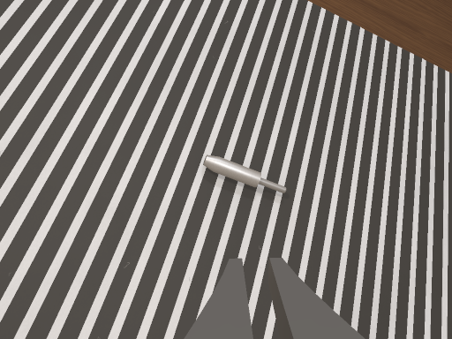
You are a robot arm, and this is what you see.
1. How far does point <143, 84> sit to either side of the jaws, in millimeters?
55 millimeters left
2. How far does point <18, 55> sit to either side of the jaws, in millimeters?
120 millimeters left
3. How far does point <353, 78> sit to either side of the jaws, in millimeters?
92 millimeters right
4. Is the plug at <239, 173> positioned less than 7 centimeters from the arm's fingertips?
No
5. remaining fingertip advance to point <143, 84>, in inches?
5.1 inches
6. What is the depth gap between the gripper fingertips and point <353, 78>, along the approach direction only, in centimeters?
18.2 centimeters
